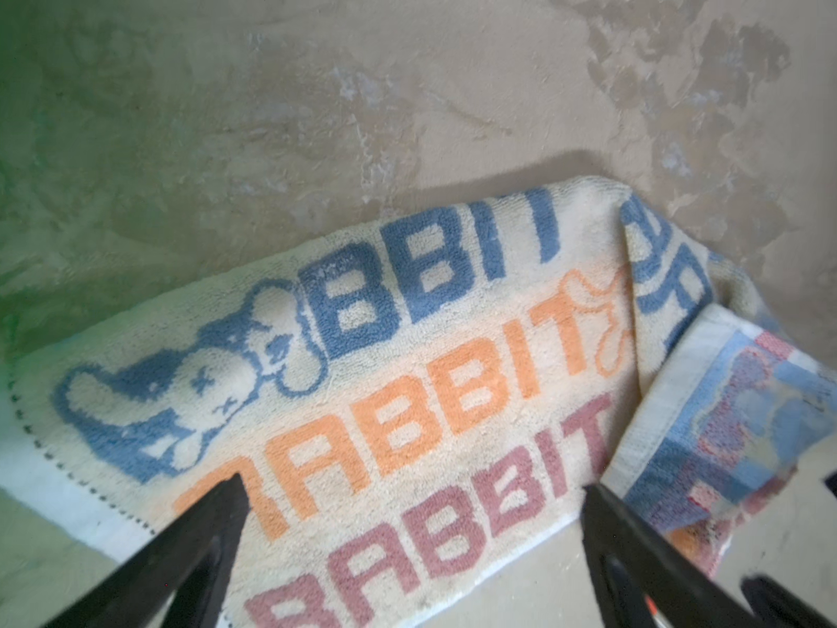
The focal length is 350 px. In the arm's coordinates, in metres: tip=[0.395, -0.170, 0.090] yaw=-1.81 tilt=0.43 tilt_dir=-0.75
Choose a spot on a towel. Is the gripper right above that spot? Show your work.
Towel: at (460, 360)
Going straight down, the gripper lands at: (374, 404)
Gap right in the picture ≈ 0.042 m
Gap up in the picture ≈ 0.017 m
Picture right, in the arm's axes = (cos(yaw), sin(yaw)) = (cos(-1.81), sin(-1.81)) = (-0.237, -0.972)
Picture up, in the arm's axes = (-sin(yaw), cos(yaw)) = (0.972, -0.237)
Move = gap right × picture right + gap up × picture up = 0.042 × (-0.237, -0.972) + 0.017 × (0.972, -0.237) = (0.007, -0.045) m
New position = tip + move = (0.395, -0.170) + (0.007, -0.045) = (0.402, -0.215) m
Length of the move = √(0.007² + (-0.045)²) = 0.046 m
Lined up (within 0.02 m)? 0.046 ≥ 0.02, so no
